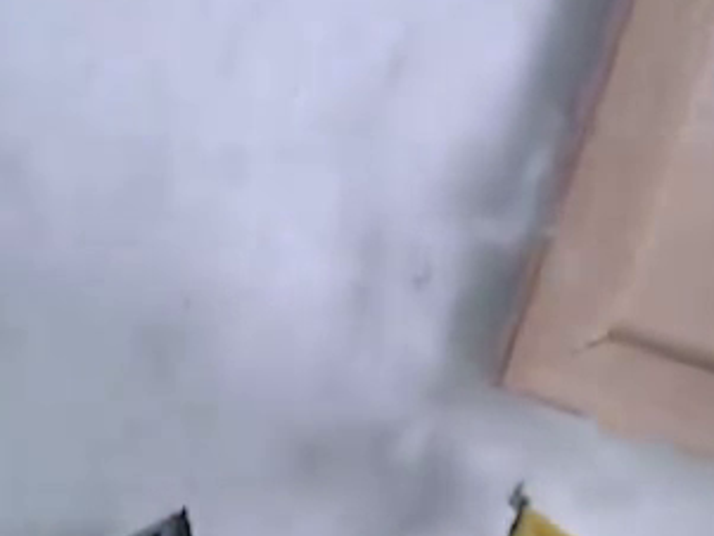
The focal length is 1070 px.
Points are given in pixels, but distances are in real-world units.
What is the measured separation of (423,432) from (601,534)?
2.5 cm

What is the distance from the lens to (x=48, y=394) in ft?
0.426

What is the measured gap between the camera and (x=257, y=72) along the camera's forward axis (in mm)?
131

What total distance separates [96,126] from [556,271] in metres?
0.058

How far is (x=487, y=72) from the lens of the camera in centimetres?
13.3

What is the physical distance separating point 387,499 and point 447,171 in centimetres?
4.1

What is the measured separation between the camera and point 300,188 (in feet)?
0.431

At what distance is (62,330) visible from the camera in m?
0.130

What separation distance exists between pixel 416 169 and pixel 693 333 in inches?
1.53

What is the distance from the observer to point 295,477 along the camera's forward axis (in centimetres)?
13.2

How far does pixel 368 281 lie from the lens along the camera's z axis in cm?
13.2

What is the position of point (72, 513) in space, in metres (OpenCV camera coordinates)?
(-0.036, 0.031, 0.130)

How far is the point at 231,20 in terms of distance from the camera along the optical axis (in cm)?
13.1

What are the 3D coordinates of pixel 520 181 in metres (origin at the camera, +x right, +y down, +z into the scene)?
(0.020, -0.010, 0.133)

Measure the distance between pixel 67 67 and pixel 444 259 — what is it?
0.051 meters

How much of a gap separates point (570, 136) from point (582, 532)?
4.8 centimetres

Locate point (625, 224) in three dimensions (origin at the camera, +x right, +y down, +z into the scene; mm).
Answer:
(31, -5, 131)

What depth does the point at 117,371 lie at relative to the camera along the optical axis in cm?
13.0
